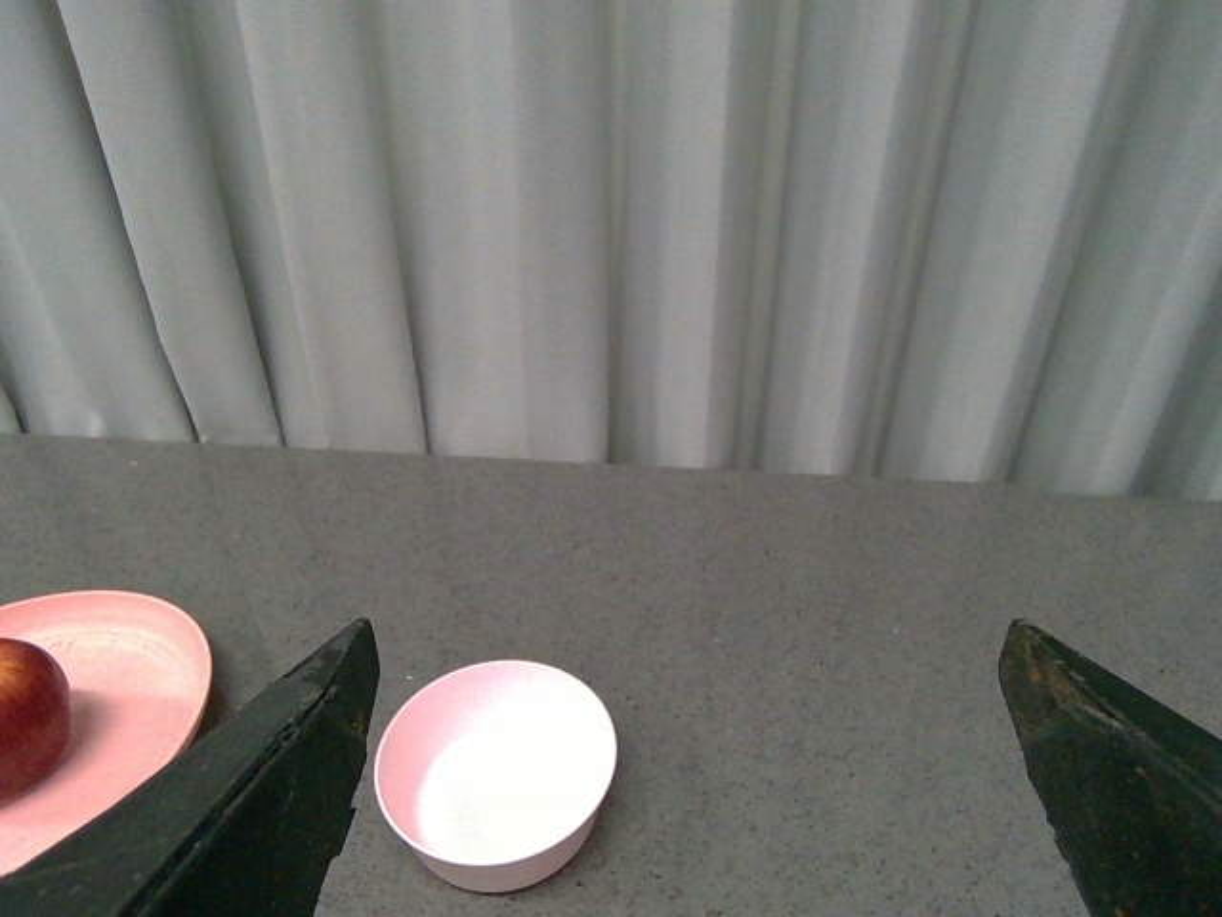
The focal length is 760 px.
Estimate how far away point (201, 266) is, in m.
0.636
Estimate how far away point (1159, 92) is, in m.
0.570
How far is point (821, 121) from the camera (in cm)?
59.7
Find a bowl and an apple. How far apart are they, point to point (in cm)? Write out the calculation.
Bowl: at (495, 772), depth ≈ 43.1 cm
Apple: at (29, 717), depth ≈ 39.3 cm
Offset across the image ≈ 24.2 cm
Depth offset = 43.1 - 39.3 = 3.8 cm
Total distance = √(offset across the image² + depth offset²) = √(24.2² + 3.8²) = 24.5 cm
